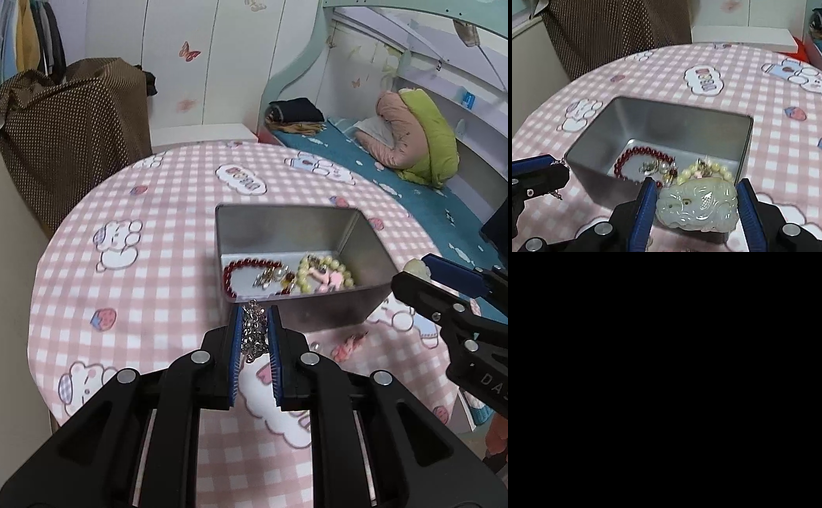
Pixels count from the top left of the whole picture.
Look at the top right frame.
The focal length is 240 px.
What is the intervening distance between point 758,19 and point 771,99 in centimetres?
130.3

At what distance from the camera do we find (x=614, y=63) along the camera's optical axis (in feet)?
1.571

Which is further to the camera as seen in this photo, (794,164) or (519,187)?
(794,164)

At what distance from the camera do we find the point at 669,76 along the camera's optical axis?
403mm

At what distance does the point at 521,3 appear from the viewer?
811 mm

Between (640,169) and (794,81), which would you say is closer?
(640,169)

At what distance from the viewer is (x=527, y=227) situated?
21.7 centimetres

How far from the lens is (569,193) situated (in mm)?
248

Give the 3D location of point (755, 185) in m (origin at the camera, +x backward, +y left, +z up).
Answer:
(-0.222, -0.087, -0.060)

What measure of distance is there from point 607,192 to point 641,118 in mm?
94

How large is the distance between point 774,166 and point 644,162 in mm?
141

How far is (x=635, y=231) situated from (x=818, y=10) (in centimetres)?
148.2

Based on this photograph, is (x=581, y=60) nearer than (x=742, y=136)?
No

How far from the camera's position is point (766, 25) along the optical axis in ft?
4.501

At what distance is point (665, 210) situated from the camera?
11.8 centimetres

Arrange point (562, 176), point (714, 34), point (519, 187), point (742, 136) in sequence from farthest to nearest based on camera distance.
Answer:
point (714, 34), point (742, 136), point (562, 176), point (519, 187)

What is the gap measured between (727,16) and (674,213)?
1.544 metres

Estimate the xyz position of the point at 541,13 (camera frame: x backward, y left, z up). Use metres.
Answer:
(-0.862, 0.560, 0.479)

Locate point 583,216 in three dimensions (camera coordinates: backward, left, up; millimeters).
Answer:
(-224, 87, -91)

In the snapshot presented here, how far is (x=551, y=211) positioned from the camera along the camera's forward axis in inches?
9.10

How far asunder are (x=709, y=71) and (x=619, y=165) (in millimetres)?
228

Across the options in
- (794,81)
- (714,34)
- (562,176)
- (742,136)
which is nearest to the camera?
(562,176)

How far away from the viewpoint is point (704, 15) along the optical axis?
56.83 inches
